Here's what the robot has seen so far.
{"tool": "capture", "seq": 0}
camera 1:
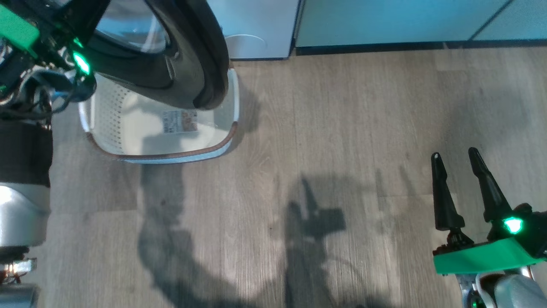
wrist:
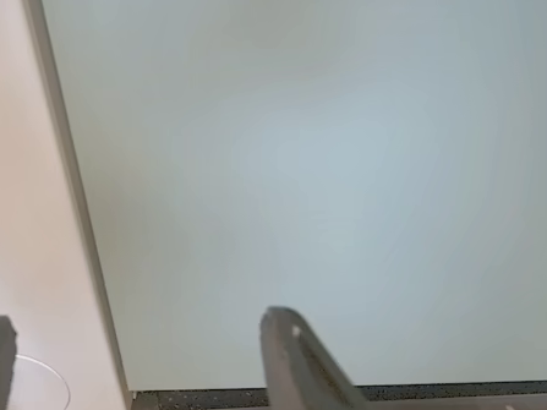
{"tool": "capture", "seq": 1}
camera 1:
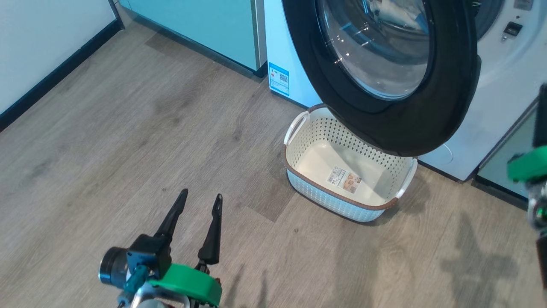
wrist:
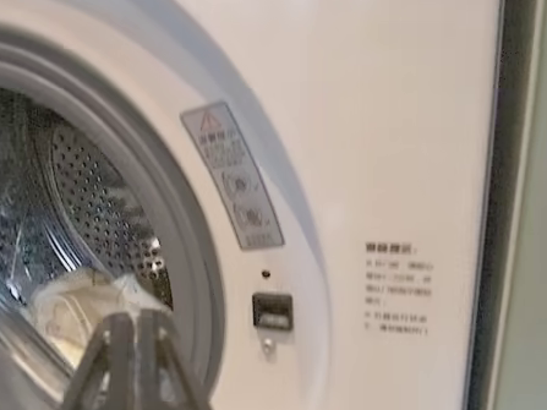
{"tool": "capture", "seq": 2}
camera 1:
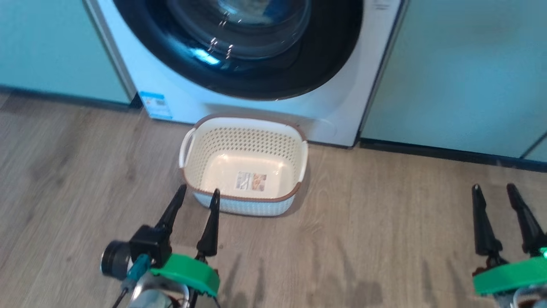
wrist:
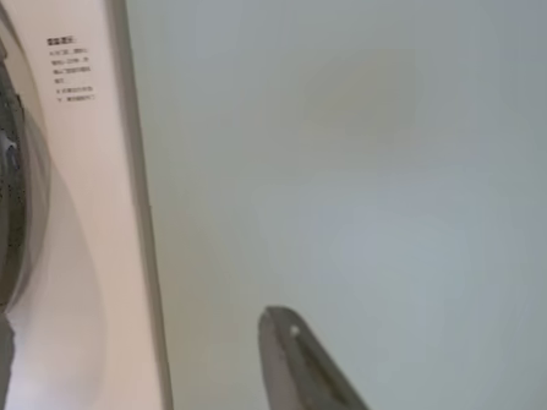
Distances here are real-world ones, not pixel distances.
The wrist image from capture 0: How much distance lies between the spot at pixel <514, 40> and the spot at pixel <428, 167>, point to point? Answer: Just about 0.100 m.
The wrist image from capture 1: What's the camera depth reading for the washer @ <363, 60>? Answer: Its depth is about 0.262 m.
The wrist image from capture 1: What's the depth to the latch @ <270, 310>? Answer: It's about 0.338 m away.
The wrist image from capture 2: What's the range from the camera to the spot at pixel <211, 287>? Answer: The depth is 0.502 m.
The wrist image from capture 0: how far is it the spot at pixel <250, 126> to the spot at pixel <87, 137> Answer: Around 0.123 m.
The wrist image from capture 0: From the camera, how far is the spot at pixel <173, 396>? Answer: About 0.642 m.
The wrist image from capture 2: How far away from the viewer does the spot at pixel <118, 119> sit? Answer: Maybe 0.440 m.
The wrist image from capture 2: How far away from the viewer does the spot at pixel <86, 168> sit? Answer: The spot at pixel <86, 168> sits about 0.460 m away.
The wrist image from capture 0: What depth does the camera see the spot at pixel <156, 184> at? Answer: 0.474 m from the camera.
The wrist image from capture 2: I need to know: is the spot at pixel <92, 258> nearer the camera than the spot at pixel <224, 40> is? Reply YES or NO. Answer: NO
